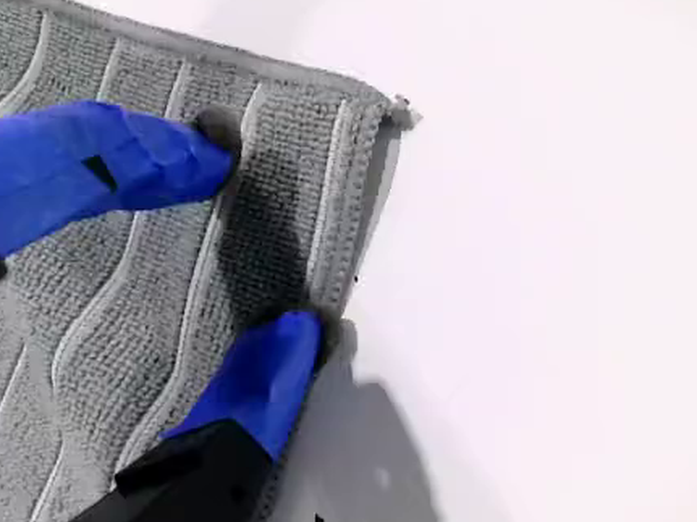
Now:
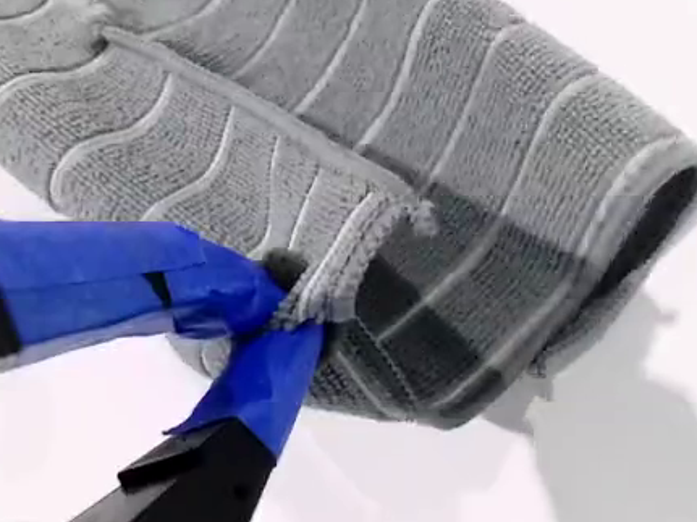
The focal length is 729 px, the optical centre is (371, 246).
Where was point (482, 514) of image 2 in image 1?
out of view
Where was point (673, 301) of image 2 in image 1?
out of view
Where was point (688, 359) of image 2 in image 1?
out of view
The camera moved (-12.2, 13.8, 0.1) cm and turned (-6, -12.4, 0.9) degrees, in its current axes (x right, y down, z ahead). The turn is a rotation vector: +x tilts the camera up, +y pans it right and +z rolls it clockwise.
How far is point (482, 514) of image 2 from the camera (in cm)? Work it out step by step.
Match in image 1: out of view, so can't triangulate
Depth ~ 20.9 cm
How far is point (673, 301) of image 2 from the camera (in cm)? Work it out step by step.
Match in image 1: out of view, so can't triangulate
Depth ~ 18.5 cm
